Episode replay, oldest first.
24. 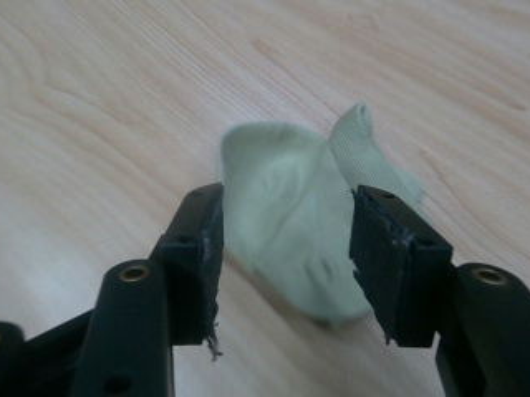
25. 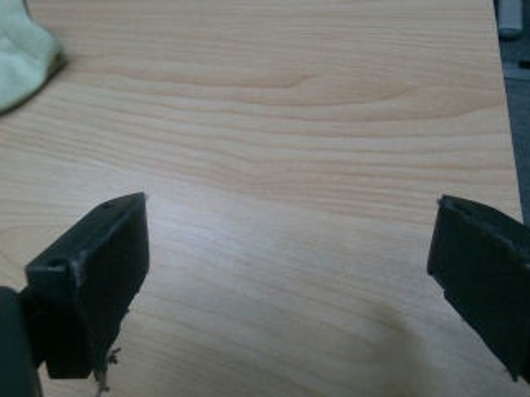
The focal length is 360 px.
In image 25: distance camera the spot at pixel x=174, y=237 14 cm
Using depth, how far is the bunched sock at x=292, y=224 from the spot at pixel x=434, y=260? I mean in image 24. 10 cm
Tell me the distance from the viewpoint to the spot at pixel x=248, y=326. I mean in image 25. 12 cm
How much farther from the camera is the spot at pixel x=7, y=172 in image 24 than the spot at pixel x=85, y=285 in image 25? 12 cm
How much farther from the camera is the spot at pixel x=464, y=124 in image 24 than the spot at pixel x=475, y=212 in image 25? 11 cm
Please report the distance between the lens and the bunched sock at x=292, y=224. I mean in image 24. 17 cm
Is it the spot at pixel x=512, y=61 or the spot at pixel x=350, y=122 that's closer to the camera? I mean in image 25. the spot at pixel x=350, y=122
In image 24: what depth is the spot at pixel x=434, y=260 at 7 cm
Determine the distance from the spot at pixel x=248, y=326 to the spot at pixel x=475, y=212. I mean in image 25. 7 cm
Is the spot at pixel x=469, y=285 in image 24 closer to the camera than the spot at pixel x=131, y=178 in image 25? yes
